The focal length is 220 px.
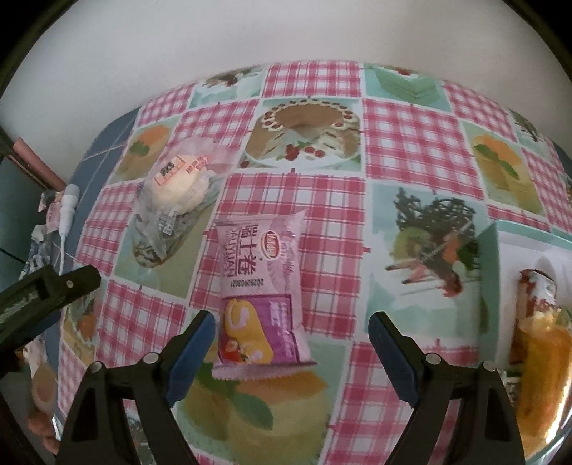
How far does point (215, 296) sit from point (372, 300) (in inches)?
4.35

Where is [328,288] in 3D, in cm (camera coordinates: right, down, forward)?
(2.5, 2.4, 14.2)

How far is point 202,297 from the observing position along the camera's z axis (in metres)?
0.15

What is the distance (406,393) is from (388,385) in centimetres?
6.4

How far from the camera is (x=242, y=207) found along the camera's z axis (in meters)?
0.18

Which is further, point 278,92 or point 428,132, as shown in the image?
point 278,92

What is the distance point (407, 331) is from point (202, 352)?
0.12 metres

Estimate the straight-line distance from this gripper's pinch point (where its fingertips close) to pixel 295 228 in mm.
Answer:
51

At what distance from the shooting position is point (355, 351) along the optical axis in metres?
0.12

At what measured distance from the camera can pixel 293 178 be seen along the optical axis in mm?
177

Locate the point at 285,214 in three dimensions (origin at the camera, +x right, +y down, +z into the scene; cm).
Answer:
(-0.3, -2.9, 16.7)

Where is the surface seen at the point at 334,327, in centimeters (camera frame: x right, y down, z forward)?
(2.8, 4.8, 13.3)

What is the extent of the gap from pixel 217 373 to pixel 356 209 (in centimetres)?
14.9

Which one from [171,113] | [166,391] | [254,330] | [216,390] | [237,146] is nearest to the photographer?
[166,391]

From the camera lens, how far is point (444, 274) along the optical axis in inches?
5.09

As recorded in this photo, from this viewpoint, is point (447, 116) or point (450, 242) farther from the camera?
point (447, 116)

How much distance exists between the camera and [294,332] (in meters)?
0.11

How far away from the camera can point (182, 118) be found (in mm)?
247

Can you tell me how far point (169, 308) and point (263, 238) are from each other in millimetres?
104

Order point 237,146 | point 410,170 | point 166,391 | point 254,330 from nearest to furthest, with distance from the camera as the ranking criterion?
point 166,391 → point 254,330 → point 410,170 → point 237,146

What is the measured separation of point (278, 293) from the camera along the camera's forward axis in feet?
0.37

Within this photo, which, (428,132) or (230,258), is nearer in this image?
(230,258)

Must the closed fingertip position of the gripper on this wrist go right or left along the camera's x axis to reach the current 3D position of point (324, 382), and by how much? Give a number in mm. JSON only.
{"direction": "right", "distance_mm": 21}

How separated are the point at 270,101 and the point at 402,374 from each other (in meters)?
0.28

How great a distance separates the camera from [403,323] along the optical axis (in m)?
0.12

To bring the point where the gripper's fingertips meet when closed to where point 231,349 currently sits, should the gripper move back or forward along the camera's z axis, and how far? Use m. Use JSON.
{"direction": "back", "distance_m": 0.020}

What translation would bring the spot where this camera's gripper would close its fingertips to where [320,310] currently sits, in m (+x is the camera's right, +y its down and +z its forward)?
(0.019, 0.001, 0.009)
